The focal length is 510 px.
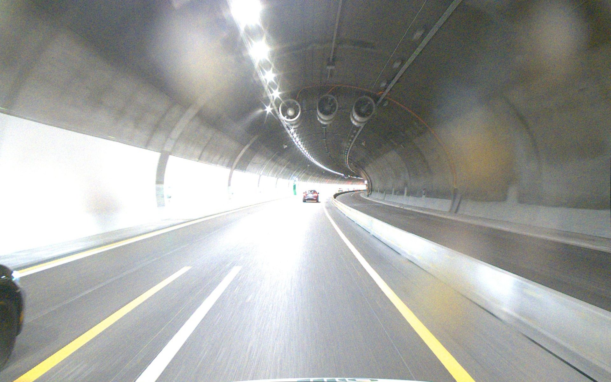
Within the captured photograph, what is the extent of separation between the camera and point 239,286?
26.5ft

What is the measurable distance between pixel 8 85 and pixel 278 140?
45337 millimetres

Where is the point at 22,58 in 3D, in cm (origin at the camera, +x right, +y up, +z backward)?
(-622, 266, -1111)

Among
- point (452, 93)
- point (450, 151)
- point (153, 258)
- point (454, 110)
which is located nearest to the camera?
point (153, 258)

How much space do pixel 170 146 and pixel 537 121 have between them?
16365 millimetres

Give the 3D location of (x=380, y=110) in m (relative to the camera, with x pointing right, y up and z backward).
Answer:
(5.40, 5.70, -39.95)

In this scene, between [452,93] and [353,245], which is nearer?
[353,245]

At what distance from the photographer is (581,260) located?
11355 millimetres

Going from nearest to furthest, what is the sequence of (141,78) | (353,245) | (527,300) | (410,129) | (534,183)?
(527,300), (353,245), (141,78), (534,183), (410,129)

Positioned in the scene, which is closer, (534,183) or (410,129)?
(534,183)

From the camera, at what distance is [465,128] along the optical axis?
93.9 ft

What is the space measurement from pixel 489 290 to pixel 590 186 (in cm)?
1349

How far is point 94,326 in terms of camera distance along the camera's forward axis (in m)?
5.65

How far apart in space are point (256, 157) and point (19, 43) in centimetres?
4251

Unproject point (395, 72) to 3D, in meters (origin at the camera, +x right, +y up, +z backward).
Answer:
(4.65, 6.02, -28.22)

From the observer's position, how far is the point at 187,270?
956 cm

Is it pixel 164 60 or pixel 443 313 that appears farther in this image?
pixel 164 60

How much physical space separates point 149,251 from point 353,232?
7885 mm

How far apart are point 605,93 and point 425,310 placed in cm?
1267

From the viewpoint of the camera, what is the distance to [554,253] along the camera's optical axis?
12.7m

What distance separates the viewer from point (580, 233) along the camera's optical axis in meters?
17.1

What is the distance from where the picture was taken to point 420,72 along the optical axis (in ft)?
86.0

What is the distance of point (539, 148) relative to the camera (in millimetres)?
21435
